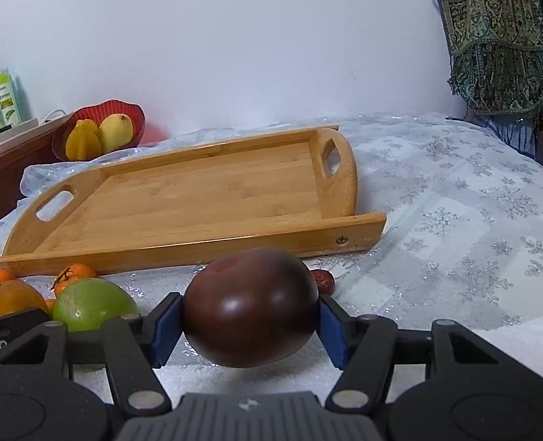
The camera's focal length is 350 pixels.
I'd like the distance from the camera to the point at (385, 363). I need it in mm. No need to be exact. Answer: 72 millimeters
Find which of the dark purple fruit @ (248, 307) and the point at (294, 28) lies farther from the camera. Answer: The point at (294, 28)
How far is the dark purple fruit @ (248, 307) away from the point at (251, 414) in mm? No need to be exact. Answer: 64 millimeters
